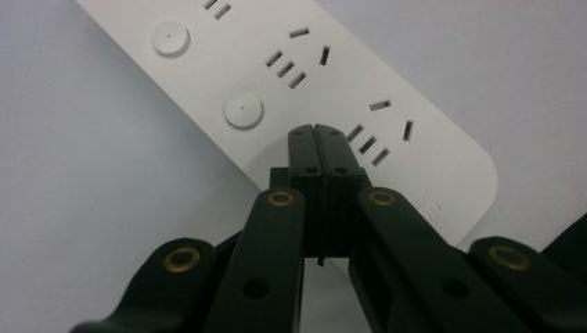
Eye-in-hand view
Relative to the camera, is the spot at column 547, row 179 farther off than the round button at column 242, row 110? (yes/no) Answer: Yes
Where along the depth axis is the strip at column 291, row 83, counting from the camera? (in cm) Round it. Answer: 12 cm
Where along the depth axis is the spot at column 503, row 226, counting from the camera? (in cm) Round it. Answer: 13 cm
